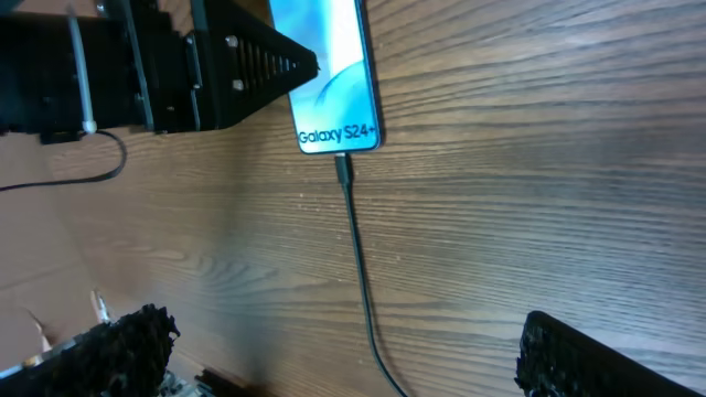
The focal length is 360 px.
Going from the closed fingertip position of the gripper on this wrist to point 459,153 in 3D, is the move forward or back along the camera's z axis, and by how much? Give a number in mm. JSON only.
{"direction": "forward", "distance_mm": 118}

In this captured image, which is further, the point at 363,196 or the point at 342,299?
the point at 342,299

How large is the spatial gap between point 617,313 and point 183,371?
648mm

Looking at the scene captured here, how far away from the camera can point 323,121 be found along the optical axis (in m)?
0.253

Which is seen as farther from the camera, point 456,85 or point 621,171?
point 456,85

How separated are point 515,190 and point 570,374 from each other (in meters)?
0.140

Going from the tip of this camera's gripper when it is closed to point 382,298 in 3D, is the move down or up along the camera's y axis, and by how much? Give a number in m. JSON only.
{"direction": "down", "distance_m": 0.046}

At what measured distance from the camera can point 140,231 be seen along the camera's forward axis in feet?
1.755

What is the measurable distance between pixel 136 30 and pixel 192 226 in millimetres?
312

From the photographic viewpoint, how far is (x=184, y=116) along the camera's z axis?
6.92 inches

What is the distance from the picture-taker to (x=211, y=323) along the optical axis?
0.489 meters

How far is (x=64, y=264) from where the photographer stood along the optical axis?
0.741 meters

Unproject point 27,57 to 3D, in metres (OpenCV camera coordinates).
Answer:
(-0.138, -0.060, 0.152)

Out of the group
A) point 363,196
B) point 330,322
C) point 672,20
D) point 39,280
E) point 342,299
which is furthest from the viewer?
point 39,280

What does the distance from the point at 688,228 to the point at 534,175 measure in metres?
0.068

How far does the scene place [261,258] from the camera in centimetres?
36.8

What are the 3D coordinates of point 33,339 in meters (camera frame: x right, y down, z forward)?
(-0.624, 0.280, 0.700)

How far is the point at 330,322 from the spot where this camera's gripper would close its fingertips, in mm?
255

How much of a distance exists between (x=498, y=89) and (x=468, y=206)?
0.230 feet

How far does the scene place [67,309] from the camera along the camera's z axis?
0.744 meters

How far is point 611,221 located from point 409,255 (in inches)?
4.82

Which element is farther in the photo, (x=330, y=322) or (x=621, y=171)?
(x=330, y=322)

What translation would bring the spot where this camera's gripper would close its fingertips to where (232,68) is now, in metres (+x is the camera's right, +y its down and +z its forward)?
(-0.059, -0.099, 0.083)

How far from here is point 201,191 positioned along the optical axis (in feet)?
1.303

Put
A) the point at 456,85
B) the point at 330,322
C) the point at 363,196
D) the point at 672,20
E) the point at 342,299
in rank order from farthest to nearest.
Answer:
1. the point at 330,322
2. the point at 342,299
3. the point at 363,196
4. the point at 456,85
5. the point at 672,20

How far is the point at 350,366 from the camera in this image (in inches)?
13.28

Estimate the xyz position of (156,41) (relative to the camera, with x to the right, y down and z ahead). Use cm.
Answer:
(-9.0, -7.2, 16.4)
